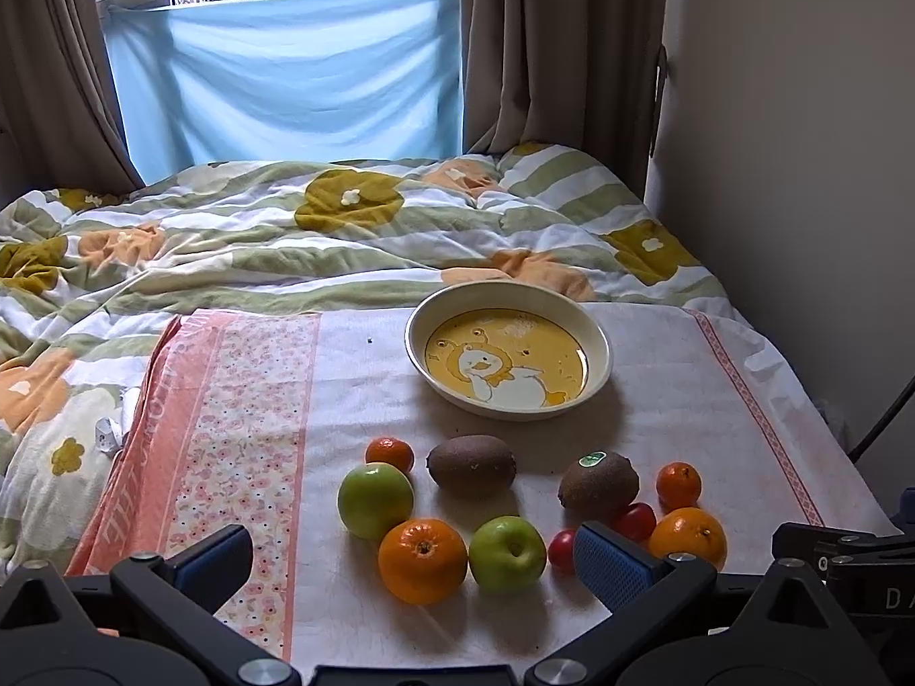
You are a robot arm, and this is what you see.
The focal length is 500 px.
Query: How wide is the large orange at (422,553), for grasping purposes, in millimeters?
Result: I'd estimate 57 millimeters.
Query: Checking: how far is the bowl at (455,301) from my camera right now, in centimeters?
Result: I'd estimate 53.1 centimeters.
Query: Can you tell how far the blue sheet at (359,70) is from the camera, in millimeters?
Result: Close to 1338 millimeters.
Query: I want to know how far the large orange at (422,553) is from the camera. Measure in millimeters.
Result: Maybe 309 millimeters.
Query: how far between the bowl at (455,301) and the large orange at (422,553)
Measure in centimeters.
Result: It's about 30.8 centimeters.
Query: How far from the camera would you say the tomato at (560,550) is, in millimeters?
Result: Approximately 332 millimeters.
